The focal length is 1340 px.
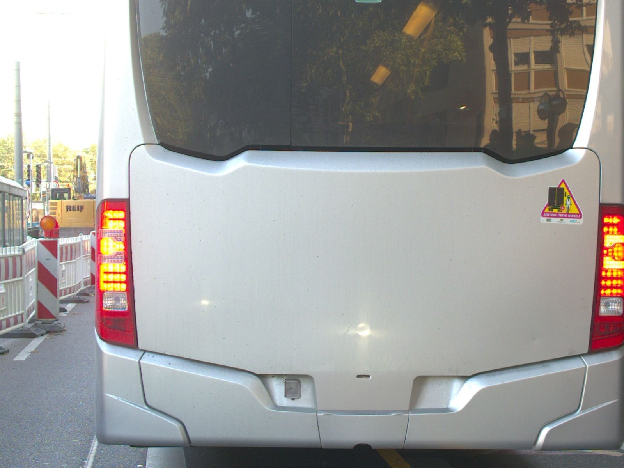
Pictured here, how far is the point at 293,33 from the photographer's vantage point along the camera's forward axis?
6038mm

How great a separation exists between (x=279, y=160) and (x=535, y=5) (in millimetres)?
1474

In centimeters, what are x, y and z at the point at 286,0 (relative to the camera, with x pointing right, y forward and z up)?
(-12, 609, 106)

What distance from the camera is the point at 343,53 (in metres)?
6.07

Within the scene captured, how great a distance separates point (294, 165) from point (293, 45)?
21.4 inches

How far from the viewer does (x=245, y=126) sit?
238 inches

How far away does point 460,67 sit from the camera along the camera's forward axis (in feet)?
20.0

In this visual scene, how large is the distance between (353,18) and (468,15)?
0.53m

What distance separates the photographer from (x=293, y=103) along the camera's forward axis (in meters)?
6.08

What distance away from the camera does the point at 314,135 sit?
609cm

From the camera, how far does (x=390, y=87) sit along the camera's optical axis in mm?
6074

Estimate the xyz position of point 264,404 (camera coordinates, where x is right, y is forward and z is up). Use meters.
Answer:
(-0.22, 6.10, -0.77)

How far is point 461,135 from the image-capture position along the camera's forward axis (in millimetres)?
6143

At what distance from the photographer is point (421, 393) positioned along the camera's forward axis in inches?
241

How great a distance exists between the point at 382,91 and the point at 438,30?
375 mm

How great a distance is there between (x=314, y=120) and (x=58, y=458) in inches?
128

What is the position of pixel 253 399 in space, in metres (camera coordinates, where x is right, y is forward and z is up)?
(-0.27, 6.07, -0.75)

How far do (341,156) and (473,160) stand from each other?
0.62 metres
